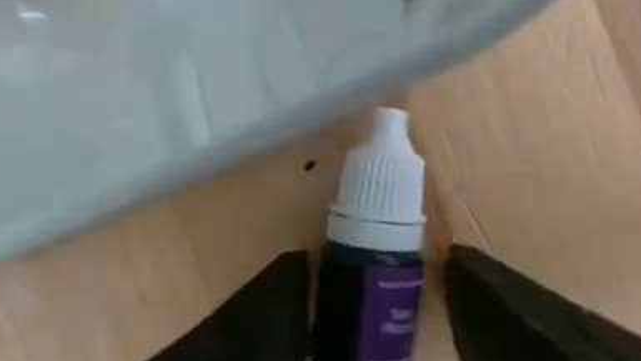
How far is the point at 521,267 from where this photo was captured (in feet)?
0.350

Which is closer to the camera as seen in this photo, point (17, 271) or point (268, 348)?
point (268, 348)

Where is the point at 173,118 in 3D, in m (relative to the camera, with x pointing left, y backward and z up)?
(0.030, -0.110, 0.013)

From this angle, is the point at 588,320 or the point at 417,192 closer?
the point at 588,320

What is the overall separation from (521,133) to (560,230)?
0.81 inches

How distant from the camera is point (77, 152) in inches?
4.42

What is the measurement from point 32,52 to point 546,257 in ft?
0.373

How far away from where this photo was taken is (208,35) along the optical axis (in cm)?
11.0

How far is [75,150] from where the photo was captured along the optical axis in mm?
112

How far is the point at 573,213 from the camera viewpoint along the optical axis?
106mm

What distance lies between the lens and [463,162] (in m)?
0.107

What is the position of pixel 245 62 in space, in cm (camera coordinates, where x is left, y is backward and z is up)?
(1.5, -10.9, 2.4)

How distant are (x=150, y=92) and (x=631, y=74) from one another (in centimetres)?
9.6

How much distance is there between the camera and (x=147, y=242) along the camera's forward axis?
0.371 ft

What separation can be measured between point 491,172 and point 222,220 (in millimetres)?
55

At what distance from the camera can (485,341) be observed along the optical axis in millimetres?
86

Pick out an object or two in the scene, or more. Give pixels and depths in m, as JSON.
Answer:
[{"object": "purple food coloring bottle", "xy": [368, 285], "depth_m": 0.095}, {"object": "white tray", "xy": [203, 45], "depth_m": 0.110}]

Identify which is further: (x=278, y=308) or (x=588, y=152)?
(x=588, y=152)
